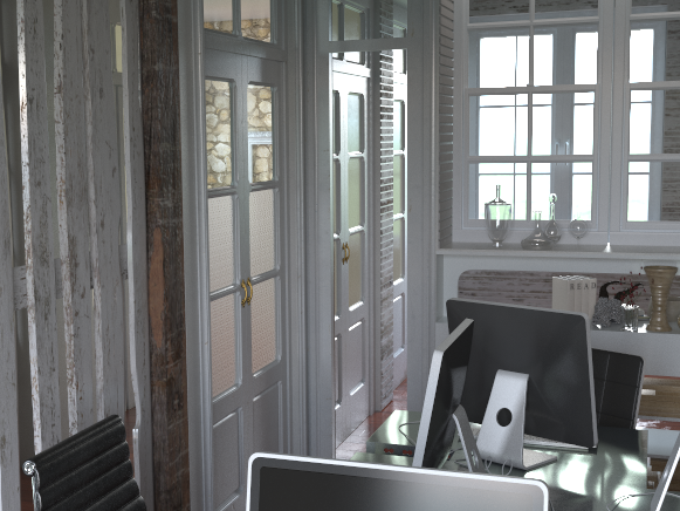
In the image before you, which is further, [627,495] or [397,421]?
[397,421]

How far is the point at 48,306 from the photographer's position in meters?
2.93

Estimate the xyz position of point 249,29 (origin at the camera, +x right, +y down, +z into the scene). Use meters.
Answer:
(-0.39, -0.97, 4.45)

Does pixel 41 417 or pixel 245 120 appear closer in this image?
pixel 41 417

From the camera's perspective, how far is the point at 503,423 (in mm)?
3341

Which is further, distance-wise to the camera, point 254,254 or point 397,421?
point 254,254

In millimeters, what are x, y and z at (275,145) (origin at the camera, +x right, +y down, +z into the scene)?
(-299, -506, 4788)

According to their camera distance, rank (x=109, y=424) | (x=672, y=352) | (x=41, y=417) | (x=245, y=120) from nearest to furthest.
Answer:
(x=109, y=424) → (x=41, y=417) → (x=245, y=120) → (x=672, y=352)

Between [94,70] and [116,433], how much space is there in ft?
3.82

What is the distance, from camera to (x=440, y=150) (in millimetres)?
4876

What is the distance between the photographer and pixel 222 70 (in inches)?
163

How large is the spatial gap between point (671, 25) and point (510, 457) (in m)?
2.56

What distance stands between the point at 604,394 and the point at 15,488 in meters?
2.24

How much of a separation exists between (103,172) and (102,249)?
24cm

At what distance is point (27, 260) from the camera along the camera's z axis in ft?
9.30

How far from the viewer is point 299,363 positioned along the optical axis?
5.02 meters

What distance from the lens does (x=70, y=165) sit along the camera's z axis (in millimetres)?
3024

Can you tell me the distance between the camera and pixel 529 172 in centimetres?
509

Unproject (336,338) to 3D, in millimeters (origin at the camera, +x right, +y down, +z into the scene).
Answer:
(-22, 463, 5834)

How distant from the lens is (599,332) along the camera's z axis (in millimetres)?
4753

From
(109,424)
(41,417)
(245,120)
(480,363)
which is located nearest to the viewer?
(109,424)

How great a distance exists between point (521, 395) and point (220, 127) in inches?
66.8

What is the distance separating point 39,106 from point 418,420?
1733 mm
